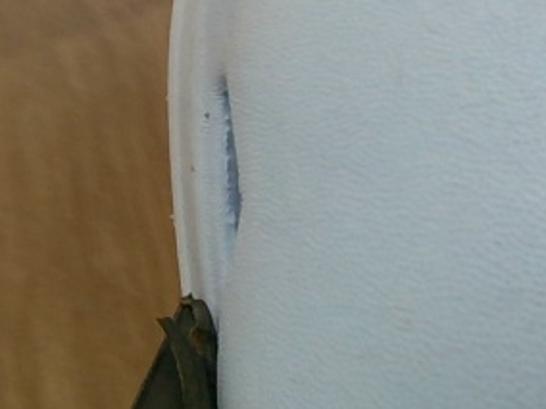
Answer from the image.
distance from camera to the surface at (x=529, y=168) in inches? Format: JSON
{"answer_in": 2.6}
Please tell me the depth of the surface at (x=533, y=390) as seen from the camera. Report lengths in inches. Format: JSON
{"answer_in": 2.5}
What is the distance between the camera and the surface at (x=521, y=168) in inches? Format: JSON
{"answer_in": 2.6}
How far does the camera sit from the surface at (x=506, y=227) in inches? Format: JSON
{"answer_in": 2.6}
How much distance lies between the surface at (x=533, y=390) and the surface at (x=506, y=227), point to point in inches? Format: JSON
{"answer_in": 0.5}
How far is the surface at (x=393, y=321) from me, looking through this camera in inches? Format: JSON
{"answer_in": 2.6}
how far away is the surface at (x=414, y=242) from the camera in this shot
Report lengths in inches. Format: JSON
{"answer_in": 2.6}
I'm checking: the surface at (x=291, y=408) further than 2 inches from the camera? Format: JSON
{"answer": true}
